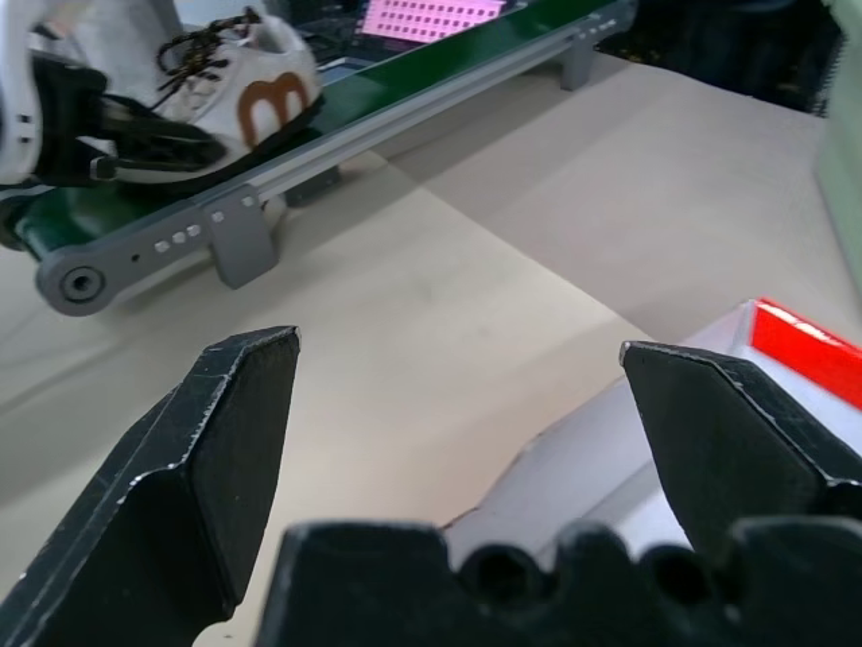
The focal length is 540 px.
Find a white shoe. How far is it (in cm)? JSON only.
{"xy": [247, 86], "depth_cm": 33.5}
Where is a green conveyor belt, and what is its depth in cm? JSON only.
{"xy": [70, 216], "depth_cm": 30.5}
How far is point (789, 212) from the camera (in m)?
0.39
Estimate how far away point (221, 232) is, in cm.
32.8
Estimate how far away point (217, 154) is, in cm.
32.4
